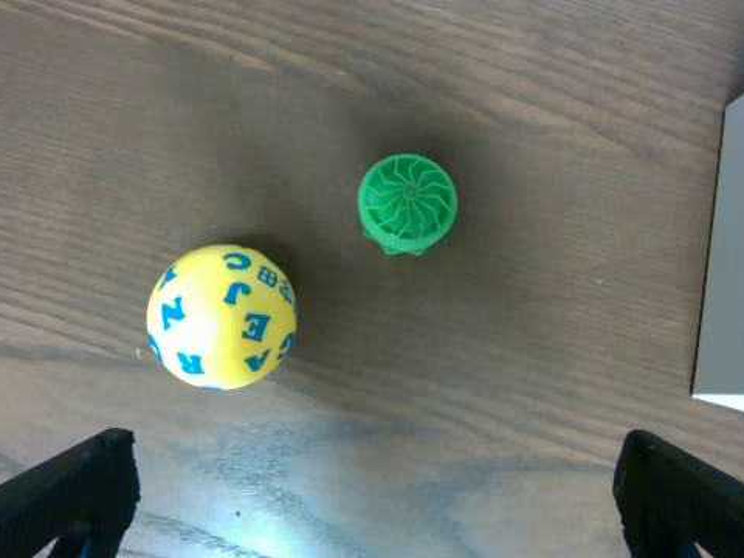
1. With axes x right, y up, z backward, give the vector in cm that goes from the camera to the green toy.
(1.9, 4.0, -25.7)
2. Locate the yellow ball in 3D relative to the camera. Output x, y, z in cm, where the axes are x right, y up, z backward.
(-6.0, -0.9, -20.4)
